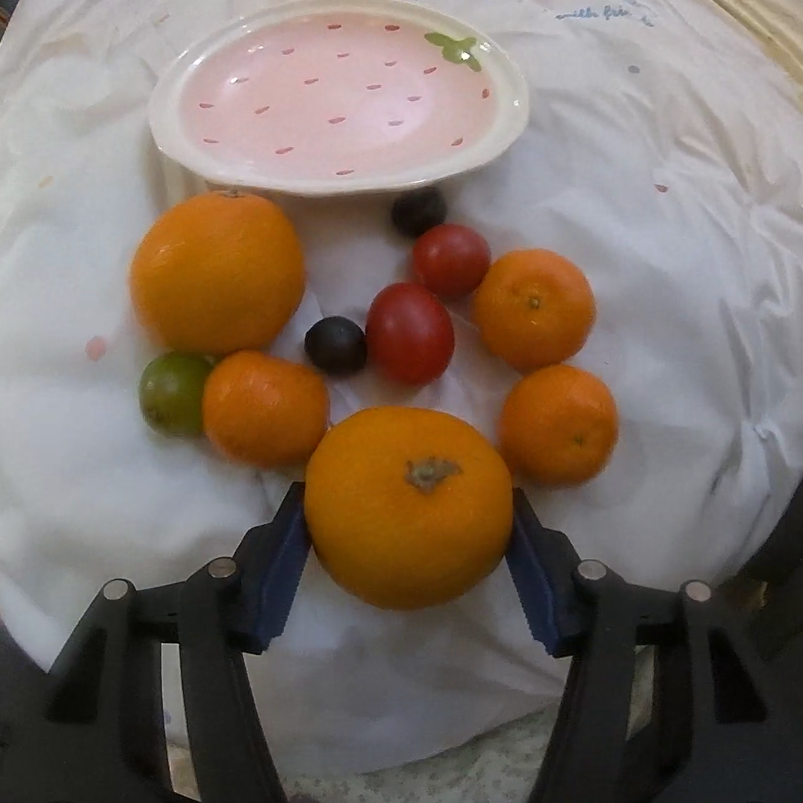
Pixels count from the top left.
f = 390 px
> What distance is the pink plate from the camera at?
Roughly 161 mm from the viewpoint.
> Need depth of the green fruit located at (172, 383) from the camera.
109 mm.
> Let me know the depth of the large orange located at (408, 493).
The large orange located at (408, 493) sits about 85 mm away.
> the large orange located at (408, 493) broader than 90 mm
Nope
